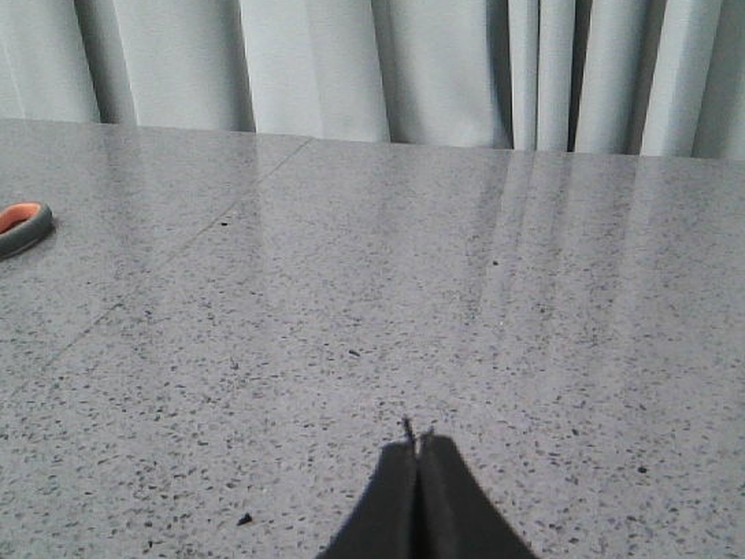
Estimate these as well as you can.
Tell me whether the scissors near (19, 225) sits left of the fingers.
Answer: yes
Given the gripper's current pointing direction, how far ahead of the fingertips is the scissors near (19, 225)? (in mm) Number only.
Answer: 317
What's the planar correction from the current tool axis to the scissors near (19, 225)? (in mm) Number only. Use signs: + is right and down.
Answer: -246, 29
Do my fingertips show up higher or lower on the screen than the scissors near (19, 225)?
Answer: lower
